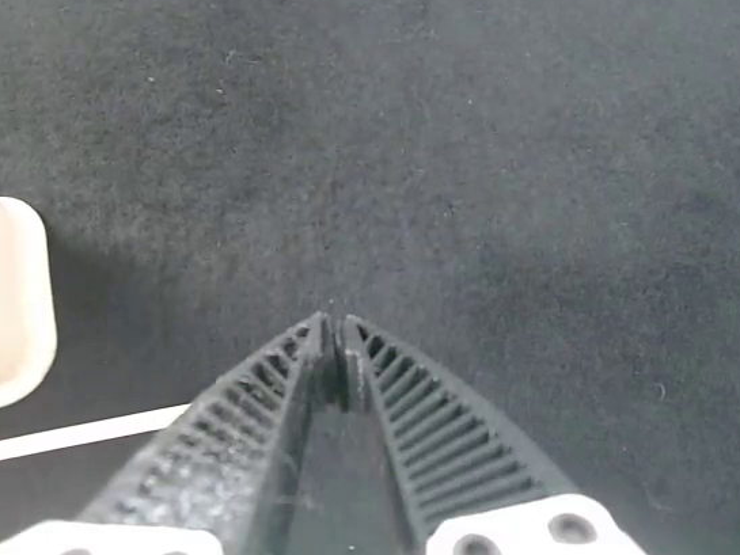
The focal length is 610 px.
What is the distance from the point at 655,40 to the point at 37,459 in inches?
9.33

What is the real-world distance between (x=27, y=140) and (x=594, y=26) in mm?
202

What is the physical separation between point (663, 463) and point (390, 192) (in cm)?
11.2

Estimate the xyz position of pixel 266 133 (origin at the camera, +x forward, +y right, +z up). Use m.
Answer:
(0.211, -0.036, 0.050)

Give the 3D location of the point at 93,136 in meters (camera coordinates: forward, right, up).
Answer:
(0.219, -0.098, 0.050)

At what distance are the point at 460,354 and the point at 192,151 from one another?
11.5cm

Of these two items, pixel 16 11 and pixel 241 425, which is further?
pixel 16 11

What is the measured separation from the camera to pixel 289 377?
111 mm

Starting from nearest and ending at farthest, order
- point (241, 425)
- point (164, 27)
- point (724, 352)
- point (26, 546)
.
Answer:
point (26, 546), point (241, 425), point (724, 352), point (164, 27)

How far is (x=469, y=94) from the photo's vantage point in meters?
0.206

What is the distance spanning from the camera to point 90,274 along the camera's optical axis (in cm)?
20.5

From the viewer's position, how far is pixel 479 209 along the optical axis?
0.195m

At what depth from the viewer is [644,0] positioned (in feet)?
0.677

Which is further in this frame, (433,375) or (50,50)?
(50,50)

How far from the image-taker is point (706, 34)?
7.88 inches

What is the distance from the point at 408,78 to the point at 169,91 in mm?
86

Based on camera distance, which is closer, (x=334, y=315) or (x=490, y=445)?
(x=490, y=445)

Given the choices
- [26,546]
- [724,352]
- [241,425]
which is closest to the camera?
[26,546]

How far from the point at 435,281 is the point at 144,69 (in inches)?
5.19

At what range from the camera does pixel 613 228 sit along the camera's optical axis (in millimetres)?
188

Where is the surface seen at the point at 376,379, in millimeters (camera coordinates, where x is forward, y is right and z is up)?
(112, 1, -18)

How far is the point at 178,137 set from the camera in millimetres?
215

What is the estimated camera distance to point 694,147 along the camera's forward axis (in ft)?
0.627
